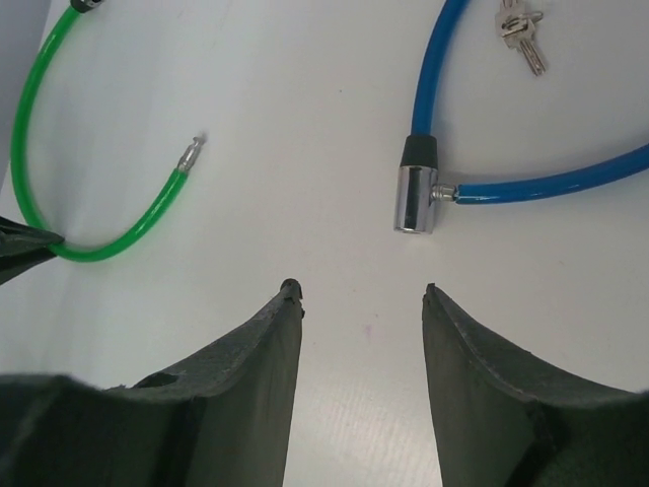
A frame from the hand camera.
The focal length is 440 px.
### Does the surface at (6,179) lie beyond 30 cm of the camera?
Yep

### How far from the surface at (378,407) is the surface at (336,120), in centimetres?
Straight-line distance, the surface at (336,120) to the surface at (378,407): 20.2 cm.

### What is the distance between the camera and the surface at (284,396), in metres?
In camera coordinates, the surface at (284,396) has a depth of 0.114 m.

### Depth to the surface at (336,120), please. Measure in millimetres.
The surface at (336,120) has a depth from the camera of 320 mm.

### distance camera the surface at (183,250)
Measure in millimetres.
The camera is separated from the surface at (183,250) by 395 mm.

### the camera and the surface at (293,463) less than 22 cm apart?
Nope

